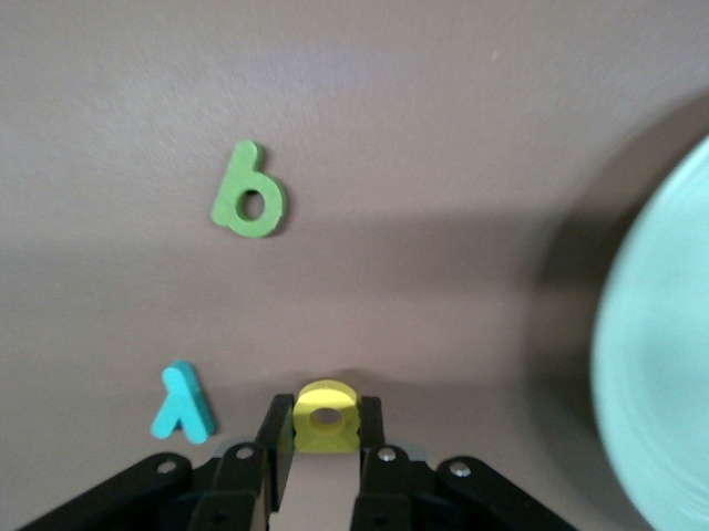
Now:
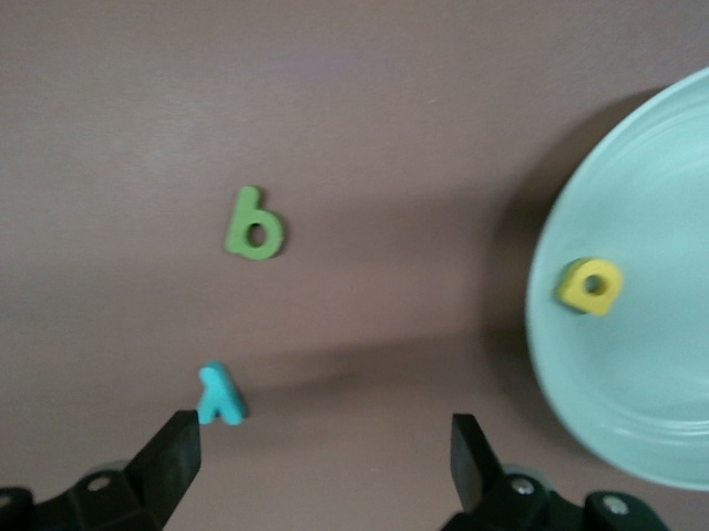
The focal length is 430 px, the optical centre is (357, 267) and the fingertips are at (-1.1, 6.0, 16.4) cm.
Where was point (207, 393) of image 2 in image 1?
[168, 399]
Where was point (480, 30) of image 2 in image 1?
out of view
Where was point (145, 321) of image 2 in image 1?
[102, 301]
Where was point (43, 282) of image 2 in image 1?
out of view
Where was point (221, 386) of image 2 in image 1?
[186, 393]
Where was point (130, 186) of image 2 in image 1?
[101, 129]
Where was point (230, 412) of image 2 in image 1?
[195, 425]
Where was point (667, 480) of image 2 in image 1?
out of view
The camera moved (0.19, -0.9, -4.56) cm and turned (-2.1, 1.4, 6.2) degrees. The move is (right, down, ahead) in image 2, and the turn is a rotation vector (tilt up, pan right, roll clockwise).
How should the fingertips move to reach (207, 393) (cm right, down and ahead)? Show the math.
In image 1: (168, 399)
Lens distortion: small
Corrected for the turn = (168, 399) rotated by (2.1, -1.4, -6.2) degrees = (172, 403)
Disparity in x = 172 - 207 = -35 px
Pixels from centre = 172 - 357 = -185 px
Depth = (focal length * move right - pixels from centre * move ahead) / disparity = (430 * 0.19 - (-185) * (-4.56)) / (-35) = (81.7 - 843.6) / (-35) = -761.9 / (-35) = 21.8 cm
Right of the camera = (x - centre x) * depth / focal length = (207 - 357) * 21.8 / 430 = -7.6 cm
Down from the camera = (y - centre y) * depth / focal length = (393 - 267) * 21.8 / 430 = 6.4 cm
Offset = (right, down, depth) - fingertips = (-7.6, 6.4, 21.8) - (-1.1, 6.0, 16.4) = (-6.5, 0.4, 5.4) cm
Would closing now pinch that exact spot? no
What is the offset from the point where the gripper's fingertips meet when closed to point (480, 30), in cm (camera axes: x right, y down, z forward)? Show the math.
In image 1: out of view, so can't triangulate
Depth ≈ 18.6 cm
Right of the camera ≈ 5.4 cm
Down from the camera ≈ -10.4 cm
Offset = (right, down, depth) - fingertips = (5.4, -10.4, 18.6) - (-1.1, 6.0, 16.4) = (6.5, -16.4, 2.2) cm
Would closing now pinch that exact spot? no
